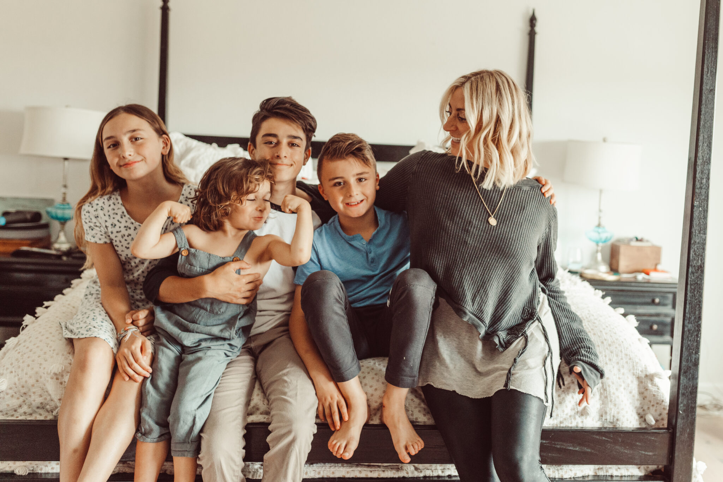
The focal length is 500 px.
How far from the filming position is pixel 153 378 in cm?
107

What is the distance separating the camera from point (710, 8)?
1032 millimetres

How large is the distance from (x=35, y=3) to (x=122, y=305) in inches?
80.9

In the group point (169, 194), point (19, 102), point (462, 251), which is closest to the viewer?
point (462, 251)

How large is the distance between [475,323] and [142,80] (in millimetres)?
2192

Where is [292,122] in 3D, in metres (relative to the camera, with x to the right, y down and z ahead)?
(-0.19, -0.33, 1.40)

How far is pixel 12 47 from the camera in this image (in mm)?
2461

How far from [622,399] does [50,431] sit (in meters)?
1.27

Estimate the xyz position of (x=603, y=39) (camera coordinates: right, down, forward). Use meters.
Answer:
(1.28, -1.06, 2.65)

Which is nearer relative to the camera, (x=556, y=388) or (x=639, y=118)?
(x=556, y=388)

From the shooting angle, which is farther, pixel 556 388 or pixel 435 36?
pixel 435 36

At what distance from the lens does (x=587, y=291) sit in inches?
67.4

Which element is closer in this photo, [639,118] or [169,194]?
[169,194]

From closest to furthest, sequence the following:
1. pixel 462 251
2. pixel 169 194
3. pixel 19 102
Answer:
pixel 462 251, pixel 169 194, pixel 19 102

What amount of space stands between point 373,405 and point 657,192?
2331 millimetres

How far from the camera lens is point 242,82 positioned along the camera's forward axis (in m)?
2.54

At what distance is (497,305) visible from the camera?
1133 mm

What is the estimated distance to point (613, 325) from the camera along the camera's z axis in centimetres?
132

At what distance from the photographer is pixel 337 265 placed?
1280mm

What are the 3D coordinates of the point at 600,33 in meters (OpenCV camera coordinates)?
(1.26, -1.09, 2.64)

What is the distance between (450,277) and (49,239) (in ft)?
7.22

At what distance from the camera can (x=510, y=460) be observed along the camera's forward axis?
97 centimetres

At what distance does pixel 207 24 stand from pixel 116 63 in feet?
1.62
